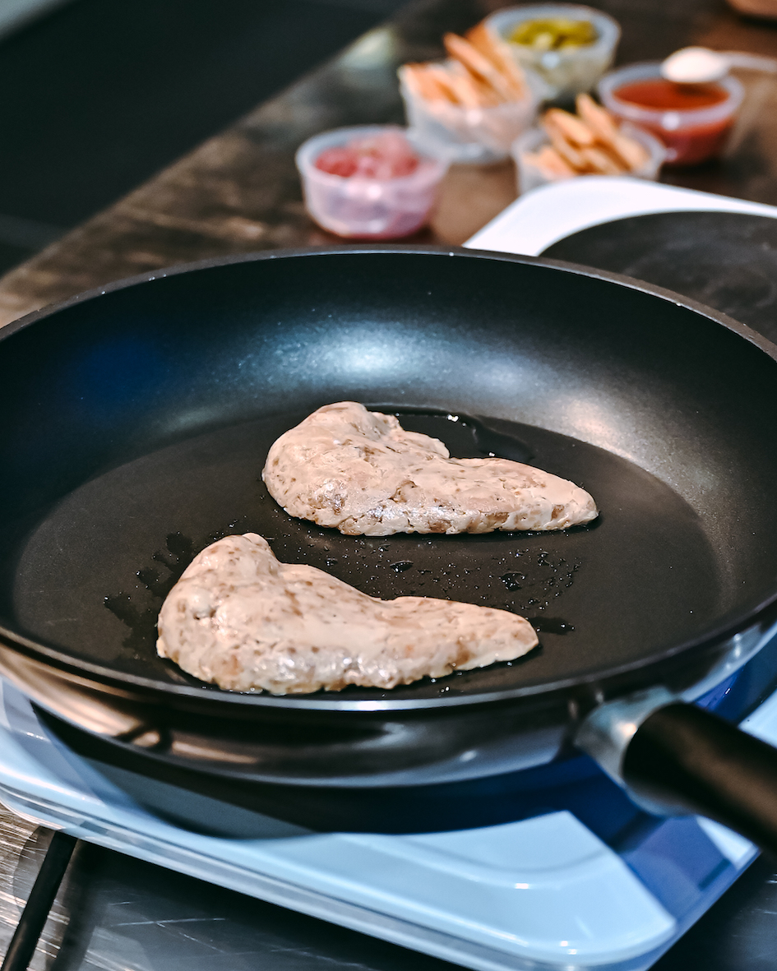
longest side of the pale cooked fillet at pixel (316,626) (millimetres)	126
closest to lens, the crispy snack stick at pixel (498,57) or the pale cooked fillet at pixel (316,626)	pale cooked fillet
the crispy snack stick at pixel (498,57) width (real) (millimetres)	13
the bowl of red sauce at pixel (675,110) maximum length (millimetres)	78
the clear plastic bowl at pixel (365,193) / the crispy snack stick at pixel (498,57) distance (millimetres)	143
